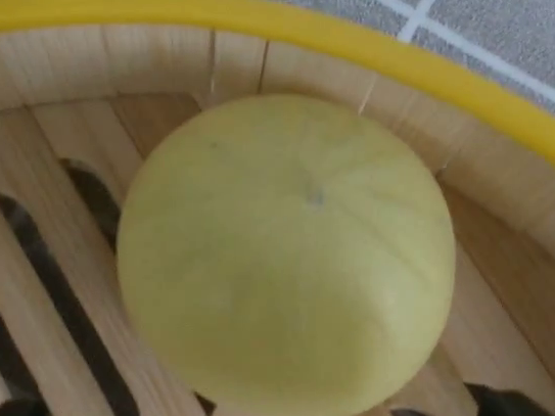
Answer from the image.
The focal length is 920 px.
Of point (86, 15) and point (21, 336), the lower depth value goes to point (86, 15).
In this photo, of point (524, 305) and point (503, 394), the one closer to the camera is point (503, 394).
Between point (524, 305) and point (287, 184), the distance is 5.5 cm.
Point (71, 259) sits 16.6 cm from the camera.
